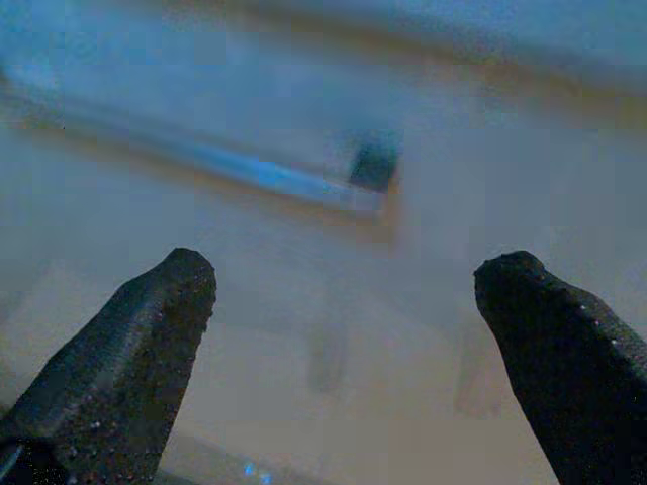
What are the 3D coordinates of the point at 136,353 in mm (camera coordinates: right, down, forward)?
(-29, 18, 63)

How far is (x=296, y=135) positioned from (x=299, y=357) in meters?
0.174

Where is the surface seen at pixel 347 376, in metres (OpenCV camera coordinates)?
(0.017, 0.096, 0.280)

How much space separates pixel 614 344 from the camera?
2.49 inches

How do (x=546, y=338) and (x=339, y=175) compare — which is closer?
(x=546, y=338)

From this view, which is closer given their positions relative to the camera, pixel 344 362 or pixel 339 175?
pixel 339 175

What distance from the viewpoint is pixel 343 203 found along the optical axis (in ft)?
0.574

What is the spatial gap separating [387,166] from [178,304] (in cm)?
10.5

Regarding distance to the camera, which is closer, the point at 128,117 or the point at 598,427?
the point at 598,427

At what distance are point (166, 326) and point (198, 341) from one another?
20mm

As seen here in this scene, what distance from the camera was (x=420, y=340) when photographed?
0.227 meters

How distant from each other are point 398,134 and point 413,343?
0.424 ft

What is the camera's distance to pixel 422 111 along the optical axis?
0.143m

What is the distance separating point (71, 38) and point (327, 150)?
0.371ft

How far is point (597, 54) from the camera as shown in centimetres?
11.4

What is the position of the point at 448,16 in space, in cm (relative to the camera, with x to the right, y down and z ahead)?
(3.7, -6.5, 11.9)

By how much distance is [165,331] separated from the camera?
0.072m

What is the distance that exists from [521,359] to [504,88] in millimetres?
88

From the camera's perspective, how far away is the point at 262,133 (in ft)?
0.537

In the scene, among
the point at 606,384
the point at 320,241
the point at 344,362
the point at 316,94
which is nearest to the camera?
the point at 606,384

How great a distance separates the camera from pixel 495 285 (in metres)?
0.093

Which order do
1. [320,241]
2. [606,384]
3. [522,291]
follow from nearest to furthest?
1. [606,384]
2. [522,291]
3. [320,241]

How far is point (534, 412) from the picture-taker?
0.079m
